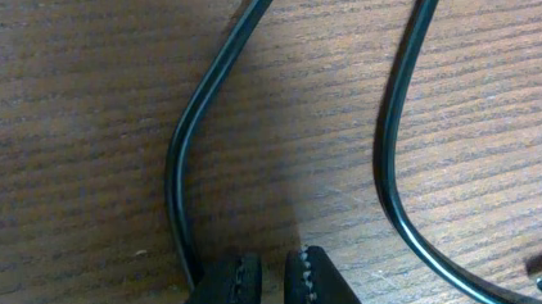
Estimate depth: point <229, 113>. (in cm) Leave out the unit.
10.0
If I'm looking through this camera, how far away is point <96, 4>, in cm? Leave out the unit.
9.3
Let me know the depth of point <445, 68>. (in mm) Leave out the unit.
113
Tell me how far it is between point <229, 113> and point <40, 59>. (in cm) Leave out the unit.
4.4
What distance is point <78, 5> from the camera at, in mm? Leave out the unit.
93
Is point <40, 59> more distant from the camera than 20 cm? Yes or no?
No.
